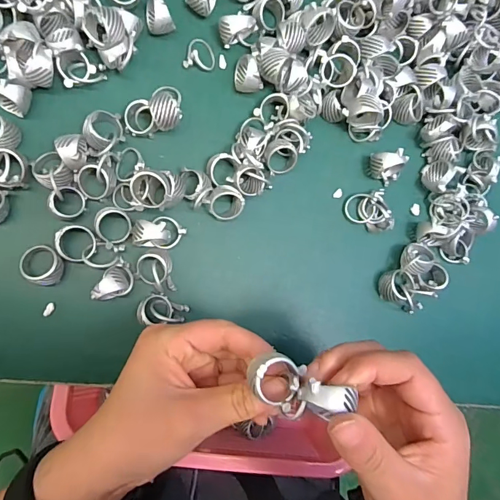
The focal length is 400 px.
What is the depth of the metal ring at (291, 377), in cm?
17.7
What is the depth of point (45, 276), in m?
0.25
